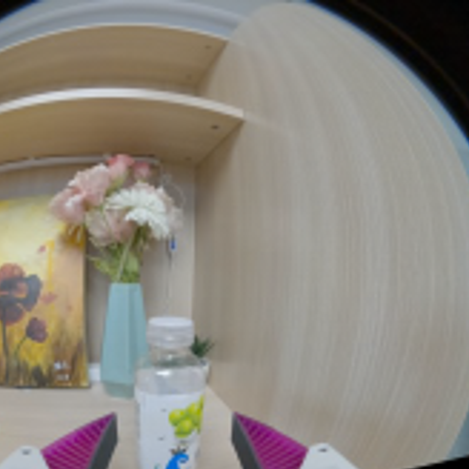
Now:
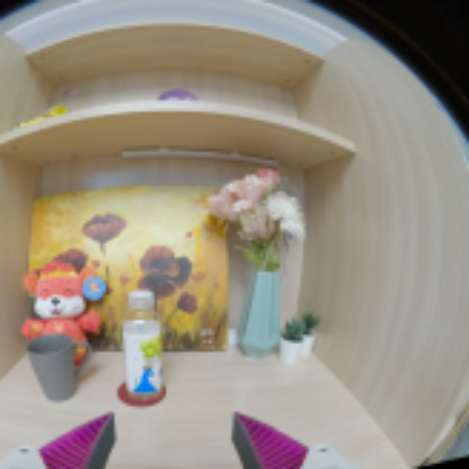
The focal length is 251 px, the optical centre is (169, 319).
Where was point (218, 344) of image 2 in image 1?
[76, 380]
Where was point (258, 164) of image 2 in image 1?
[136, 165]
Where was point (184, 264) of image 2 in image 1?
[33, 283]
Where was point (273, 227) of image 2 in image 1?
[126, 225]
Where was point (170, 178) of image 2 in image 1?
[36, 191]
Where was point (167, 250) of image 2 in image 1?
[17, 268]
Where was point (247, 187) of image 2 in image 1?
[86, 176]
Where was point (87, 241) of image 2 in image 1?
out of view
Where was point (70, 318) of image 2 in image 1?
out of view
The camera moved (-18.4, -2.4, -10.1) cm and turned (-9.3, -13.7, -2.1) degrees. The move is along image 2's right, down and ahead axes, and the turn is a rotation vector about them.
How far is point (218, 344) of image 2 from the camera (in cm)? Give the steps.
Match in image 1: (76, 380)
Lens distortion: too large to triangulate
Depth: about 59.0 cm
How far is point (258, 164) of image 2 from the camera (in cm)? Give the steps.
Match in image 1: (136, 165)
Lens distortion: too large to triangulate
Depth: about 53.6 cm
